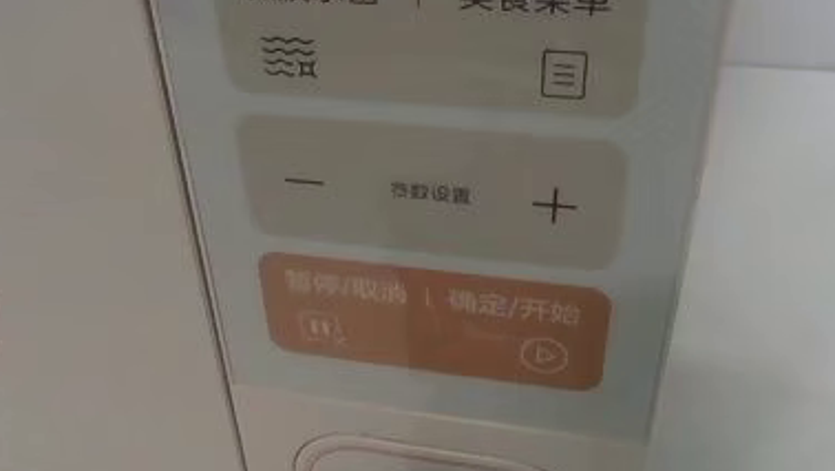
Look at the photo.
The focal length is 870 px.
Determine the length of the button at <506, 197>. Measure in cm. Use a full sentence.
Taking its longest dimension, the button at <506, 197> measures about 5.8 cm.
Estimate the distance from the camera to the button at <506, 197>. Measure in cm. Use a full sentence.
From where the picture was taken, the button at <506, 197> is about 13.0 cm away.
